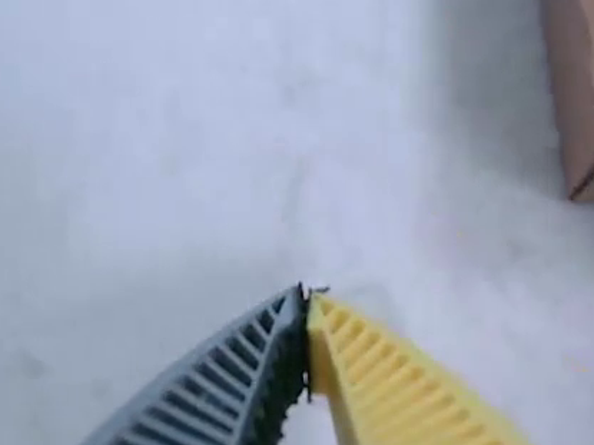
The camera is separated from point column 103, row 109 by nineteen centimetres.
Ranking point column 225, row 336 and point column 286, row 16 by depth, the farther comes out as point column 286, row 16.
The depth of point column 563, row 352 is fifteen centimetres.
From the viewpoint of this photo, point column 99, row 178 is eighteen centimetres away.
The range from the camera to point column 103, row 6 is twenty centimetres.
Measured from the camera, point column 564, row 441 is fifteen centimetres away.
